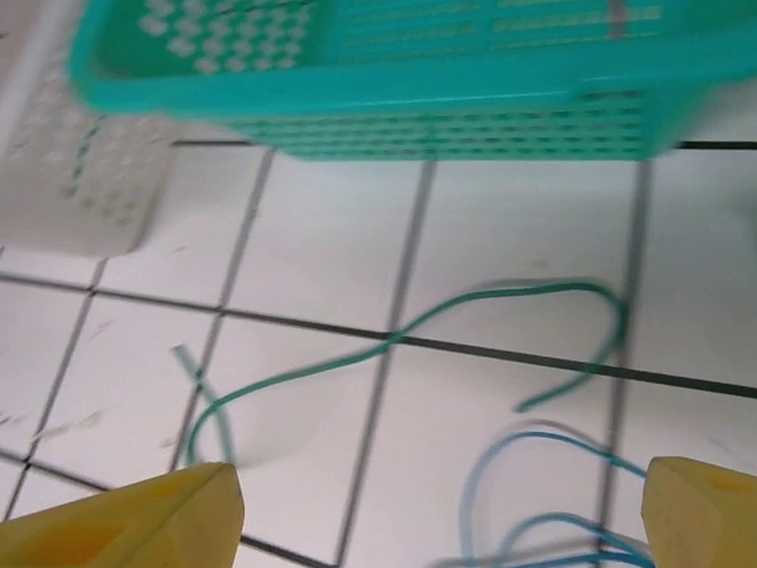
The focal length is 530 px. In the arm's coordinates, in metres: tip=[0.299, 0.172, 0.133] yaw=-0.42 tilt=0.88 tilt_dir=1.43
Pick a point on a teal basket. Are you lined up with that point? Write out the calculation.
Teal basket: at (330, 50)
Spot straight below the gripper: (544, 491)
Offset right in the image ~ -0.097 m
Offset up in the image ~ 0.238 m
Image right, in the arm's axes = (cos(yaw), sin(yaw)) = (cos(-0.42), sin(-0.42)) = (0.913, -0.408)
Image up, in the arm's axes = (-sin(yaw), cos(yaw)) = (0.408, 0.913)
Move = offset right * image right + offset up * image up = -0.097 * (0.913, -0.408) + 0.238 * (0.408, 0.913) = (0.009, 0.257) m
Goal = tip + move = (0.299, 0.172) + (0.009, 0.257) = (0.308, 0.429) m
Distance to move = sqrt(0.009**2 + 0.257**2) = 0.257 m
Lined up (within 0.02 m)? 0.257 >= 0.02, so no
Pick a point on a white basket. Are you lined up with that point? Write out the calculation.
White basket: at (82, 172)
Spot straight below the gripper: (544, 491)
Offset right in the image ~ -0.199 m
Offset up in the image ~ 0.147 m
Image right, in the arm's axes = (cos(yaw), sin(yaw)) = (cos(-0.42), sin(-0.42)) = (0.913, -0.408)
Image up, in the arm's axes = (-sin(yaw), cos(yaw)) = (0.408, 0.913)
Move = offset right * image right + offset up * image up = -0.199 * (0.913, -0.408) + 0.147 * (0.408, 0.913) = (-0.122, 0.215) m
Goal = tip + move = (0.299, 0.172) + (-0.122, 0.215) = (0.177, 0.387) m
Distance to move = sqrt((-0.122)**2 + 0.215**2) = 0.247 m
Lined up (within 0.02 m)? 0.247 >= 0.02, so no
